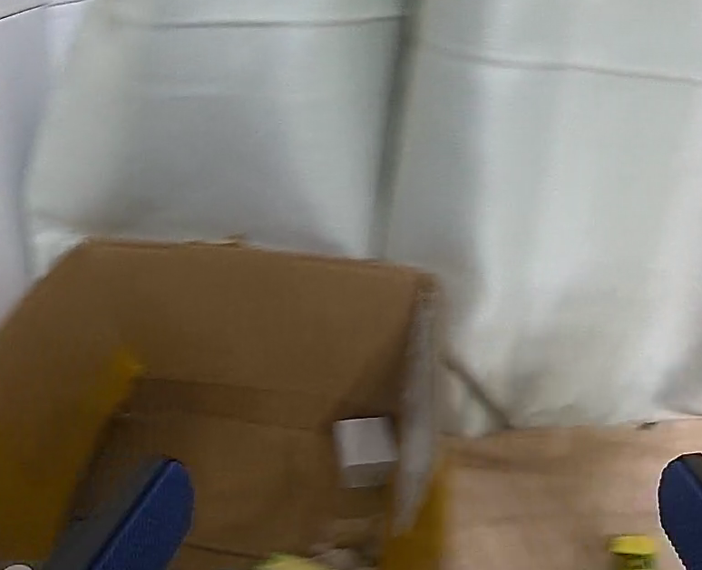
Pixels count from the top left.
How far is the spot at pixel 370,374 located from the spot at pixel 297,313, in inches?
They're about 2.6 in apart.

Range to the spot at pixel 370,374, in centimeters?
Approximately 37.8 cm.

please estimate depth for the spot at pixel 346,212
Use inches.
Approximately 12.3 in.

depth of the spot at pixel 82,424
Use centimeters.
33.9 cm from the camera.

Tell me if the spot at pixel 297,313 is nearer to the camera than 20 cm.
No

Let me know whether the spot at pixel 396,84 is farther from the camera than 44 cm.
No

